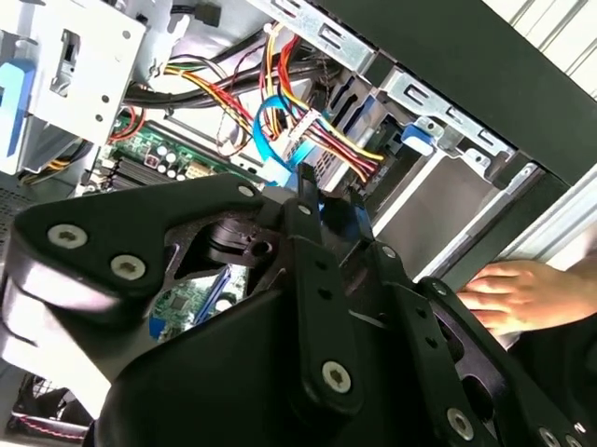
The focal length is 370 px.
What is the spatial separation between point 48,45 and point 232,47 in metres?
0.175

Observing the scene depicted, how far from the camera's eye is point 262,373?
6.7 centimetres

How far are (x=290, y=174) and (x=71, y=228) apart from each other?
0.100 m

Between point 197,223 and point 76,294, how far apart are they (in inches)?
1.36

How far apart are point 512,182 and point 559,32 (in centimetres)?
22.2

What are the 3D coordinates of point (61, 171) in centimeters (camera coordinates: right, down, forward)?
(-22.4, -4.8, 34.7)

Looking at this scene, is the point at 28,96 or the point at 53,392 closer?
the point at 28,96

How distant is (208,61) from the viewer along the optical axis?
28.5 centimetres

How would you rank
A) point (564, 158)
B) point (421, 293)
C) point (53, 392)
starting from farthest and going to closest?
point (53, 392) > point (564, 158) > point (421, 293)

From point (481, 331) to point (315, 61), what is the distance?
8.14 inches

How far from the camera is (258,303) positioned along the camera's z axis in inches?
3.26

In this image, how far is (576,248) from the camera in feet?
1.500

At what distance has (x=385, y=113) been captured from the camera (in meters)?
0.201

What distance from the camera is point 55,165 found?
304mm

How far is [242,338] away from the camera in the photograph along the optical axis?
7.2 centimetres

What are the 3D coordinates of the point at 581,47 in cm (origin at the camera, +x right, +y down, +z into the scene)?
(25.6, -15.8, 32.9)

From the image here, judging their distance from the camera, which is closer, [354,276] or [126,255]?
[126,255]

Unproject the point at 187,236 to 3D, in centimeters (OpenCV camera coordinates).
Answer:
(-2.7, 0.4, 9.2)

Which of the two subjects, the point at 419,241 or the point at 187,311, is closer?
the point at 419,241

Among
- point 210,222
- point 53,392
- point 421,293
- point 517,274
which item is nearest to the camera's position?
point 210,222

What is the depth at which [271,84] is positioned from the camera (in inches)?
9.84

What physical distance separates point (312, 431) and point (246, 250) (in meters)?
0.064

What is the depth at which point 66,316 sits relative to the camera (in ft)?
0.217
